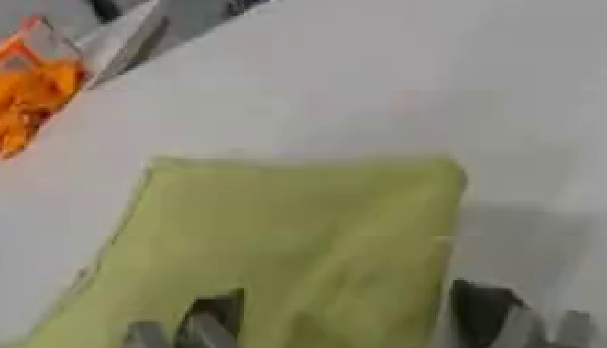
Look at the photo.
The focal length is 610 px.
### What's the distance to pixel column 59, row 35 from the camera position?
It's about 99.8 cm away.

### I need to know which of pixel column 248, row 43 and pixel column 310, row 299 is farther from the camera.
That would be pixel column 248, row 43.

### Give me the difference in range between pixel column 55, row 52 and pixel column 353, row 116, the first being farther.
My estimate is 60.1 cm.

### Please verify whether the lens is less than 100 cm from pixel column 81, row 118.
Yep

### the depth at pixel column 437, row 87?
34.1 cm.

